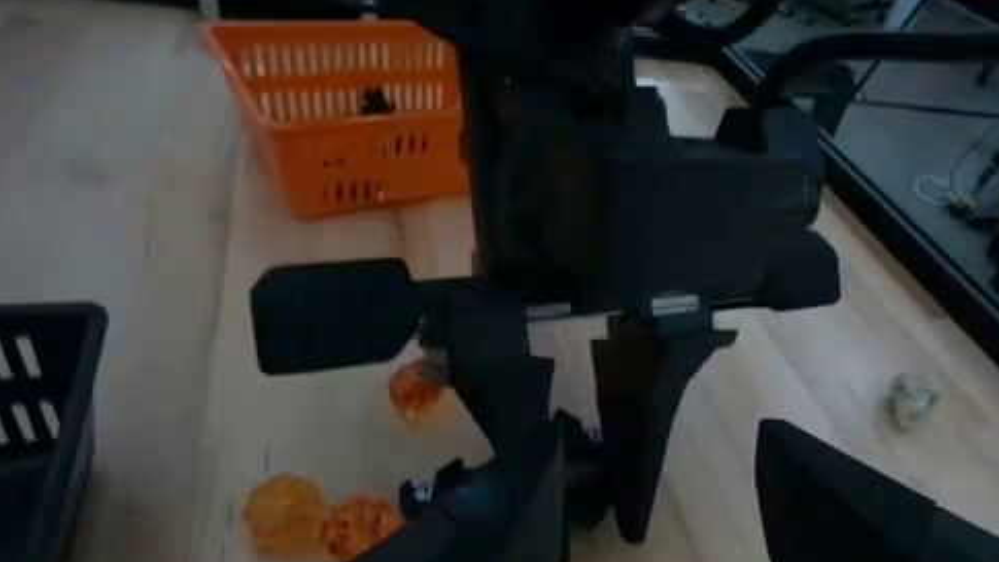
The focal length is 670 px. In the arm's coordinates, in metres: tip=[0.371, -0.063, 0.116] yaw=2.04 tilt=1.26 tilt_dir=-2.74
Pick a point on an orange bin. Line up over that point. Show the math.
Orange bin: at (351, 159)
Where the gripper would land: below the image
Error right in the image ≈ -0.114 m
Error up in the image ≈ 0.227 m
Image right, in the arm's axes = (cos(yaw), sin(yaw)) = (cos(2.04), sin(2.04)) = (-0.452, 0.892)
Image up, in the arm's axes = (-sin(yaw), cos(yaw)) = (-0.892, -0.452)
Move = error right × image right + error up × image up = -0.114 × (-0.452, 0.892) + 0.227 × (-0.892, -0.452) = (-0.151, -0.204) m
Goal = tip + move = (0.371, -0.063) + (-0.151, -0.204) = (0.220, -0.267) m
Length of the move = √((-0.151)² + (-0.204)²) = 0.254 m
Lined up to begin with (within 0.02 m)? 0.254 ≥ 0.02, so no
